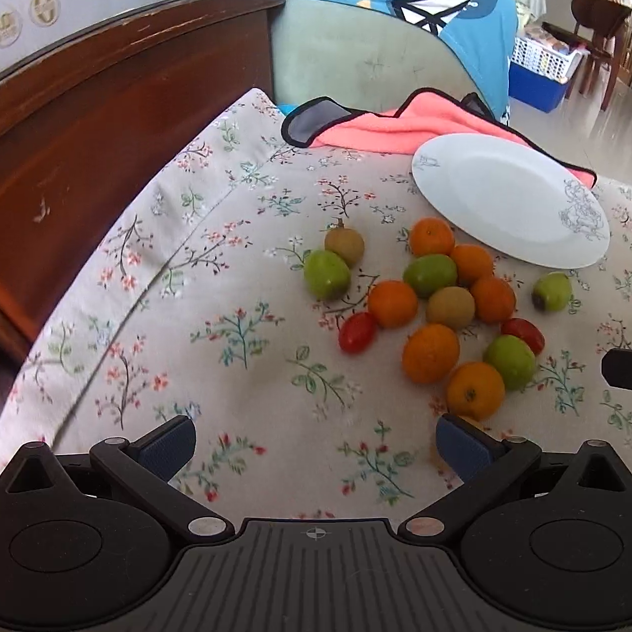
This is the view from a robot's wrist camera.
Of left or right, which half of the picture lacks the yellowish fruit located at (450, 306)?
left
Sorting the image centre and the pale plate located at (497, 190) by x descending, which comes first, the centre or the object?
the object
